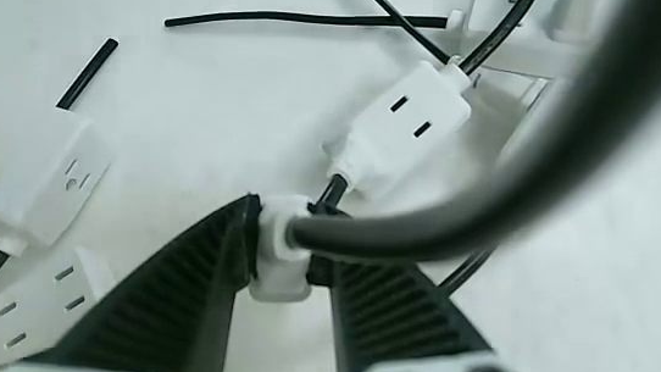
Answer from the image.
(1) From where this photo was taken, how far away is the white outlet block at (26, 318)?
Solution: 0.187 m
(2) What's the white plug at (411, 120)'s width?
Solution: 0.027 m
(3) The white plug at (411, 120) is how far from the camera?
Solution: 0.191 m
